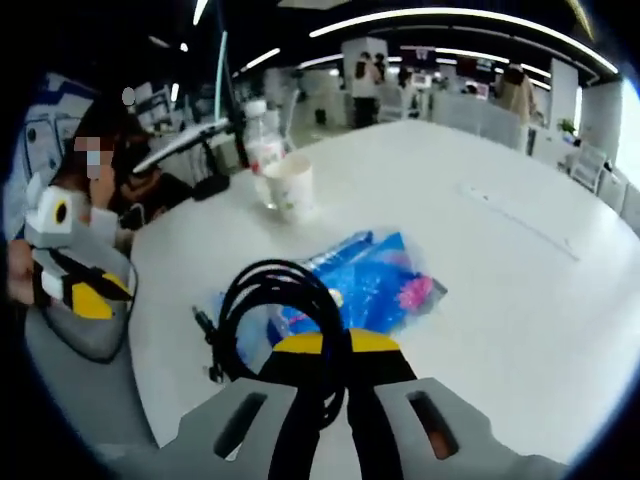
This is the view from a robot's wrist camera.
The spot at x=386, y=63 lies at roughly 2.30m from the camera.
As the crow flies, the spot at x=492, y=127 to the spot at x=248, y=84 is 4.24m.
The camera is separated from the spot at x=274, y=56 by 3.01m.
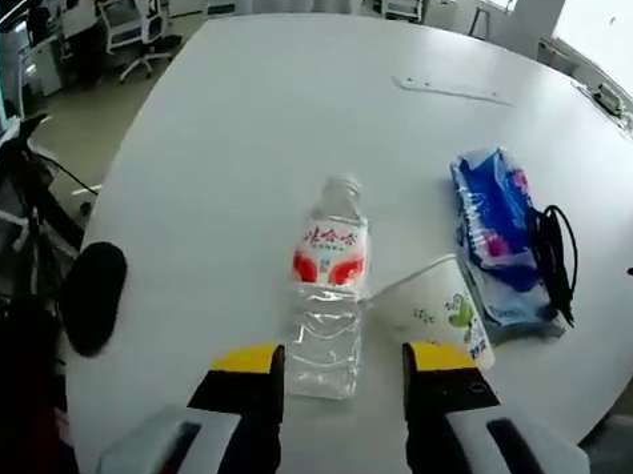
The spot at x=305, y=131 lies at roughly 0.33m from the camera.
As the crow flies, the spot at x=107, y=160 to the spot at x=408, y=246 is 1.87m.
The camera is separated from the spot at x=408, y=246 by 0.24m.
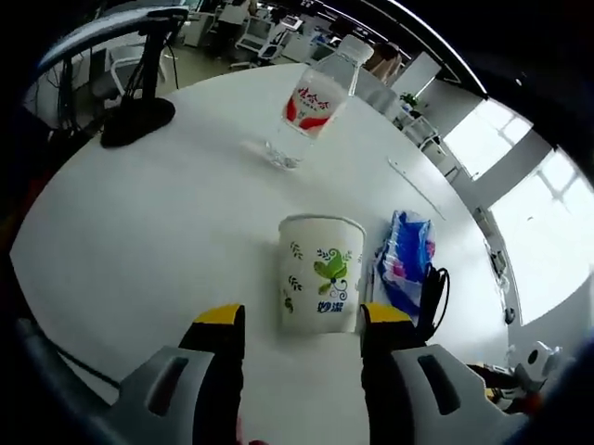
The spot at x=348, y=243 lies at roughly 0.13m from the camera.
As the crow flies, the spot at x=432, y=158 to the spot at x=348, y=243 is 3.60m.
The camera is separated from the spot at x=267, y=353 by 0.12m.
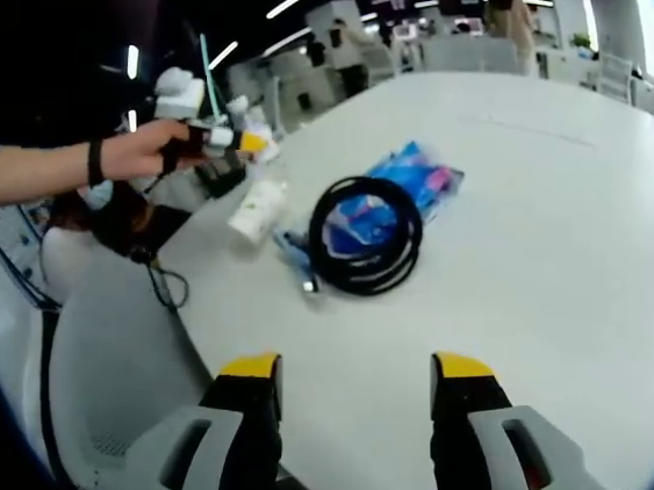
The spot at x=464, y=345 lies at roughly 0.15m from the camera.
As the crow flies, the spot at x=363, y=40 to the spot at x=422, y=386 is 3.29m.
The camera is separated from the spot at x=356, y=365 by 0.17m.
